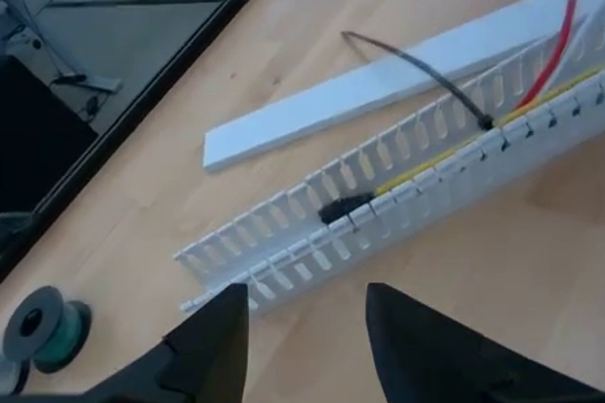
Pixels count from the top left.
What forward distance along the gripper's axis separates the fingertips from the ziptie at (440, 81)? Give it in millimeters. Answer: 269 mm
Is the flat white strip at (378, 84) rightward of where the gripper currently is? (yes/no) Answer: Yes
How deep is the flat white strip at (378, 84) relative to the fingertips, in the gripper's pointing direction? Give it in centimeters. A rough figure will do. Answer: 31 cm
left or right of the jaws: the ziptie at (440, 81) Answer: Right
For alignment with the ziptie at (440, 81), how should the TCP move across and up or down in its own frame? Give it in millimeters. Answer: Right by 123 mm, up by 46 mm
